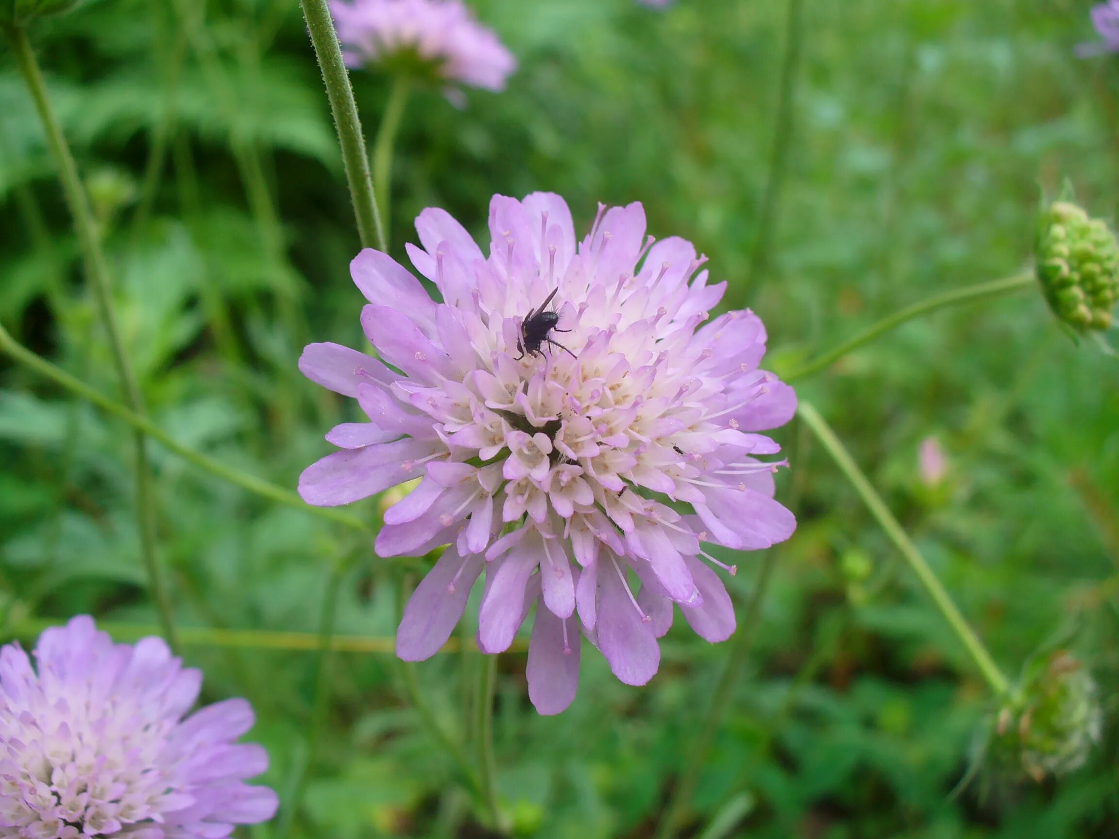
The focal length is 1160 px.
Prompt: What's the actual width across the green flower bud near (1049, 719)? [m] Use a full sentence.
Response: The width across the green flower bud near (1049, 719) works out to 0.011 metres.

